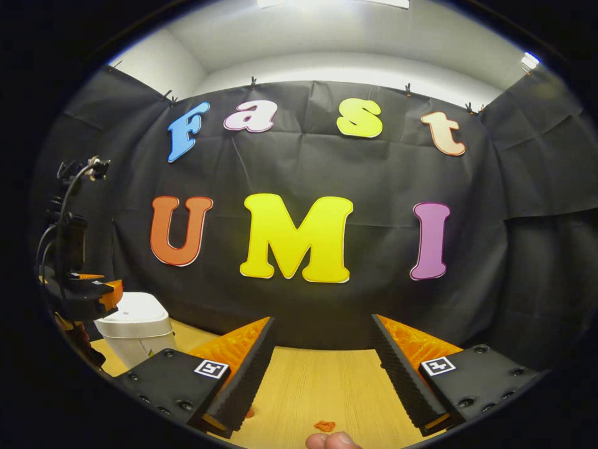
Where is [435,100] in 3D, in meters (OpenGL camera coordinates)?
(0.723, 0.808, -0.712)

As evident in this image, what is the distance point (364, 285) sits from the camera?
1.960 feet

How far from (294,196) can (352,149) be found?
30.5 cm

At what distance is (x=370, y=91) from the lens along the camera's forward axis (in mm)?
750

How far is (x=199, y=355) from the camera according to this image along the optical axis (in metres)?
0.080

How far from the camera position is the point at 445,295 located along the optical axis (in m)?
0.569

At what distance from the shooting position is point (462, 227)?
1.910ft

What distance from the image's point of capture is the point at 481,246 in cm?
55.3

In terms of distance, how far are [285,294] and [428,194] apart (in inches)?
25.55

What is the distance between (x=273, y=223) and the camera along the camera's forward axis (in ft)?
2.145

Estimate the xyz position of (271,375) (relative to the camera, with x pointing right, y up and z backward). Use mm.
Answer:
(-110, -539, -458)

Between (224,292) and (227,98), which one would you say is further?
(227,98)

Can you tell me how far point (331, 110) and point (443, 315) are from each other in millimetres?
1090

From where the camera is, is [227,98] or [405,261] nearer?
[405,261]

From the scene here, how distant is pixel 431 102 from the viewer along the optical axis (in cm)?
71.3

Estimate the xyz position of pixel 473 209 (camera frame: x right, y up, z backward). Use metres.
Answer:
(0.703, 0.077, -0.581)

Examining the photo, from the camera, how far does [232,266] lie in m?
0.653

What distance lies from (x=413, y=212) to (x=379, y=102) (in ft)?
2.097

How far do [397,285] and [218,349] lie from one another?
648 mm

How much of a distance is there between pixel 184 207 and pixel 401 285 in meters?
0.861
